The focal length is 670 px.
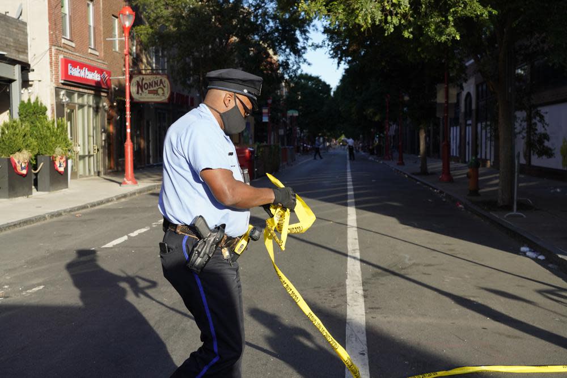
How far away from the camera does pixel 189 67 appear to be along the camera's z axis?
1229 inches

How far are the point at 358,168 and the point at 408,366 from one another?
32753 mm

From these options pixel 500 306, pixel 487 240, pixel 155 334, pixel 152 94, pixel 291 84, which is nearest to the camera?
pixel 155 334

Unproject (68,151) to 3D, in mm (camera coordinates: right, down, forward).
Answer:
(-6307, -1100, 19812)

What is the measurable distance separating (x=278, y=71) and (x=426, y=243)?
24224 millimetres

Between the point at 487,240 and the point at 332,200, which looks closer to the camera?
the point at 487,240

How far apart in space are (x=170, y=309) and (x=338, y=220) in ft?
23.1

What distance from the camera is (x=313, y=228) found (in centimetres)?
1175

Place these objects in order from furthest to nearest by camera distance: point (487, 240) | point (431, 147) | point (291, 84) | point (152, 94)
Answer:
1. point (431, 147)
2. point (291, 84)
3. point (152, 94)
4. point (487, 240)

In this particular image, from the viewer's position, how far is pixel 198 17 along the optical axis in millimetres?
28859

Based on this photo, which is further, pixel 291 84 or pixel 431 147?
pixel 431 147

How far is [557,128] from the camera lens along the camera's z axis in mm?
23359

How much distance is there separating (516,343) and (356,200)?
12.0 meters

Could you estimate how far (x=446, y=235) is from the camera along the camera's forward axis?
11.1 metres

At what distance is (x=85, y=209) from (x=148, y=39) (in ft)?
54.4

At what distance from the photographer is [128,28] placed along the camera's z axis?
2170 cm

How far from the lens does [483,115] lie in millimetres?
35344

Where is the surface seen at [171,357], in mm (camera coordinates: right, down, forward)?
(-790, 1191, 4754)

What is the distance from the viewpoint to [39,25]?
77.2ft

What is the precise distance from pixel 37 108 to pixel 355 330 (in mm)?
17297

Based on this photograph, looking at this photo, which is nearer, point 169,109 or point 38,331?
point 38,331

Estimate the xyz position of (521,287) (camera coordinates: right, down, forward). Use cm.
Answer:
(255, 105, 720)

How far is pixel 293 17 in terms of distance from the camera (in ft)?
50.7
